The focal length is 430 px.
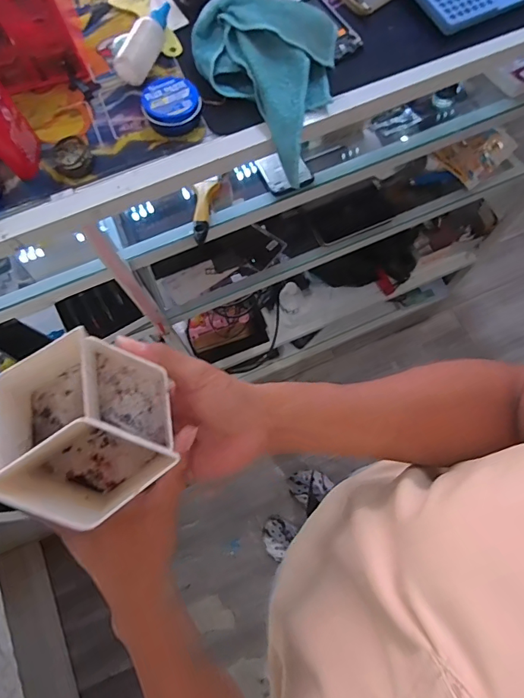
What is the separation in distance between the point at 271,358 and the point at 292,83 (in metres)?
1.020

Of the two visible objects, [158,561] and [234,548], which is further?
[234,548]

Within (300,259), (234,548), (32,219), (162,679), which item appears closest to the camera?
(162,679)

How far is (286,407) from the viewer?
0.365 meters

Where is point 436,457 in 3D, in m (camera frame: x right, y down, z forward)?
(0.156, 0.097, 0.384)

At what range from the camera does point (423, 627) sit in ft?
0.700

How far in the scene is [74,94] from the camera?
0.505 m

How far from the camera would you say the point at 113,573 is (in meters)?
0.319

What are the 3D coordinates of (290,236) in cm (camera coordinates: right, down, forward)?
(6.8, -26.7, 102.1)

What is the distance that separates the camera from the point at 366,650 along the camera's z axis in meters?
0.243

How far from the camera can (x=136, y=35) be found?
48.6cm

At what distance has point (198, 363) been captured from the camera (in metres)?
0.336

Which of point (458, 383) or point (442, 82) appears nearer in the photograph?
point (458, 383)

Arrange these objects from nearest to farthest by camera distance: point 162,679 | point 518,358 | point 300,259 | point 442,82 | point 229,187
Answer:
point 162,679 < point 442,82 < point 229,187 < point 300,259 < point 518,358

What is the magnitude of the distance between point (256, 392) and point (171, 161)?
0.961ft

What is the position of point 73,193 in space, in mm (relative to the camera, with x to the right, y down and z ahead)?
(-209, -172, 476)

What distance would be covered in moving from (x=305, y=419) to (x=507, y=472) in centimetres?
15.8

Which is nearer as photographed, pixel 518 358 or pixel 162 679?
pixel 162 679

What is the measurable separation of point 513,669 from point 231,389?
0.232 m

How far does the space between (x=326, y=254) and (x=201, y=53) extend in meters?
0.658

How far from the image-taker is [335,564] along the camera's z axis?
335 millimetres

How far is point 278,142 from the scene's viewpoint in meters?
0.485

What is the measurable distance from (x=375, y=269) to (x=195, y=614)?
43.86 inches
